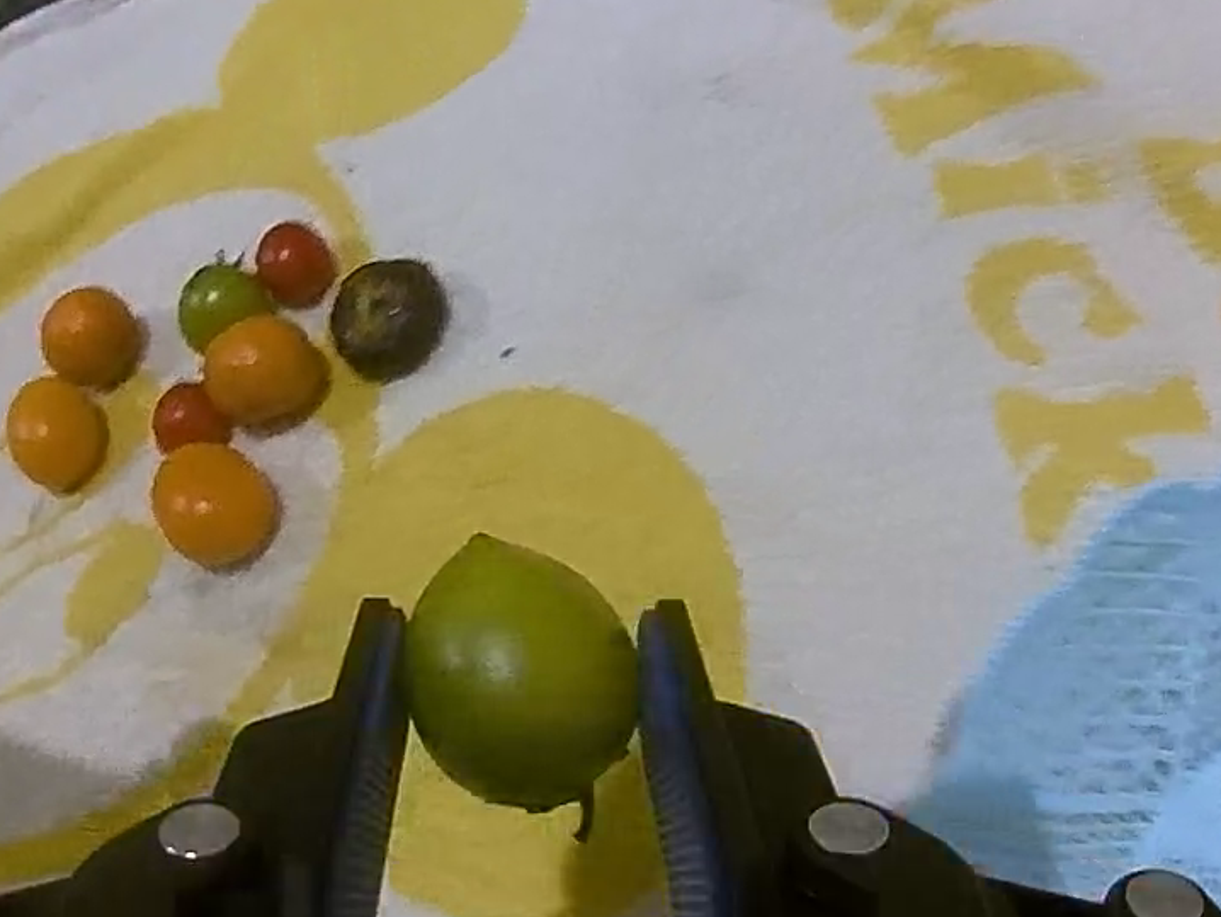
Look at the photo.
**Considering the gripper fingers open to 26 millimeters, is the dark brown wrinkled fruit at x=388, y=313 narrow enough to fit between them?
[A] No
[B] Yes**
[A]

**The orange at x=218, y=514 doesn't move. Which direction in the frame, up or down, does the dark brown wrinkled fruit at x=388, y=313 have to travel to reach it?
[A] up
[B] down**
[B]

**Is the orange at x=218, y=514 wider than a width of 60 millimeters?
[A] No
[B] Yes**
[A]

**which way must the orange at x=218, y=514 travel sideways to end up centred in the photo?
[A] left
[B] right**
[B]

